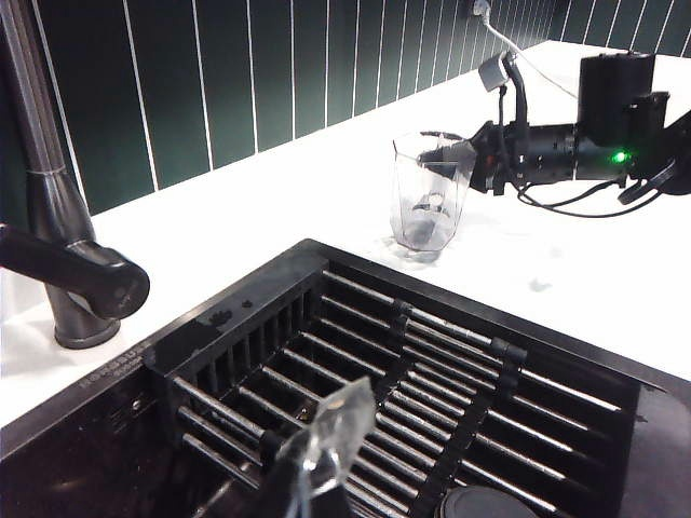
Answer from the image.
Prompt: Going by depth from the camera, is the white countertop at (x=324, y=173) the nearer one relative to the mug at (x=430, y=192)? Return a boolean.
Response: false

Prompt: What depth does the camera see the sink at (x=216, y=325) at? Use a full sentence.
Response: The z-distance from the camera to the sink at (x=216, y=325) is 41.4 centimetres.

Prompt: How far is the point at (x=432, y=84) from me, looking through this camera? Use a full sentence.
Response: Measured from the camera, the point at (x=432, y=84) is 101.3 centimetres away.

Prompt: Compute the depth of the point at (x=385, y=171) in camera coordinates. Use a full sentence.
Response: From where the picture was taken, the point at (x=385, y=171) is about 76.4 centimetres away.

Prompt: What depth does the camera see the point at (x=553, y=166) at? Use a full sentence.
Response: The point at (x=553, y=166) appears at a camera distance of 47.2 centimetres.

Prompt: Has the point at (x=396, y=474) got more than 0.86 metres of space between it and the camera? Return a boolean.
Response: false

